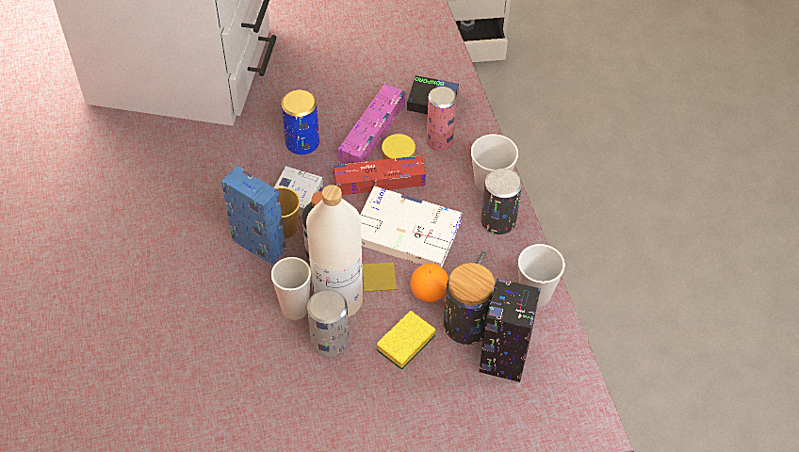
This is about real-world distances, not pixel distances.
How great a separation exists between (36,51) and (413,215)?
0.889 meters

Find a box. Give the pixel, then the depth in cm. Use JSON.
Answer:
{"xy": [508, 330], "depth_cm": 185.4}

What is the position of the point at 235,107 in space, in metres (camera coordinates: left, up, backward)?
(0.322, 0.231, -2.282)

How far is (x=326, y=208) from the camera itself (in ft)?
6.009

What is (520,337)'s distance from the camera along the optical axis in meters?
1.862

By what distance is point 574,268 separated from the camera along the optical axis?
9.330ft

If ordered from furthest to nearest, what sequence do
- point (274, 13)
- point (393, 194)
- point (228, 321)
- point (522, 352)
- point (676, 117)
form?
point (676, 117) > point (274, 13) > point (393, 194) > point (228, 321) > point (522, 352)

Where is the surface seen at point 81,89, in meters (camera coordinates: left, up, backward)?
(0.626, 0.268, -2.296)

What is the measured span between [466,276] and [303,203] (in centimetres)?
38.6

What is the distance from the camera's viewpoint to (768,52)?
327.3cm

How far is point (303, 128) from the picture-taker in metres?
2.193

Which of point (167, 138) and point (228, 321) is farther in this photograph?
point (167, 138)

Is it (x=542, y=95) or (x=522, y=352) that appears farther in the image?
(x=542, y=95)

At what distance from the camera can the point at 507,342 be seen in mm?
1884

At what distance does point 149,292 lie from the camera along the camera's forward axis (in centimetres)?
207.6

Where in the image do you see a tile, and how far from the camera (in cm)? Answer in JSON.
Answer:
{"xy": [379, 277], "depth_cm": 209.7}

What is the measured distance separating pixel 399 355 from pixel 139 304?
0.474 metres

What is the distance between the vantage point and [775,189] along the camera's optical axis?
2.991m

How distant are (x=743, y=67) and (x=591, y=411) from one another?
1623mm
